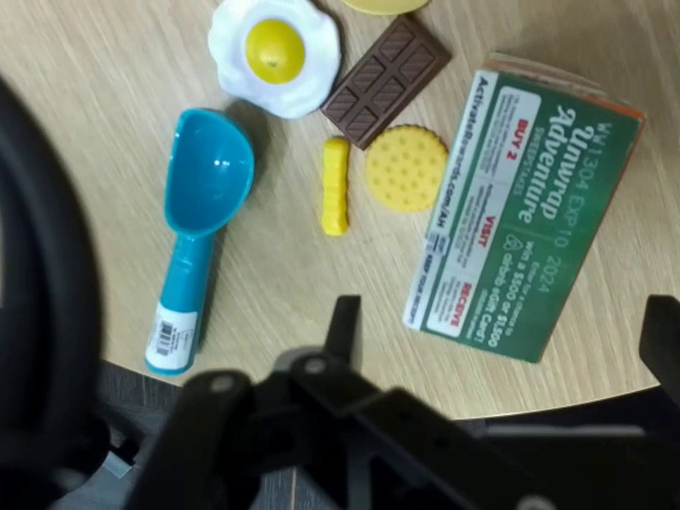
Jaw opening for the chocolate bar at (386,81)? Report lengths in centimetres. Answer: 3.2 centimetres
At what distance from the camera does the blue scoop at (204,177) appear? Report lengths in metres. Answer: 0.284 metres
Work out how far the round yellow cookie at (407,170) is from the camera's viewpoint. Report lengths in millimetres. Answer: 279 millimetres
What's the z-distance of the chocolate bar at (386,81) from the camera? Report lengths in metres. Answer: 0.259 metres
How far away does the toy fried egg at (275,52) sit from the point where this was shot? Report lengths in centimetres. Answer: 26.0 centimetres
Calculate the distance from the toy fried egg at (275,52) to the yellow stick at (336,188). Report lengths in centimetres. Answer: 7.4 centimetres
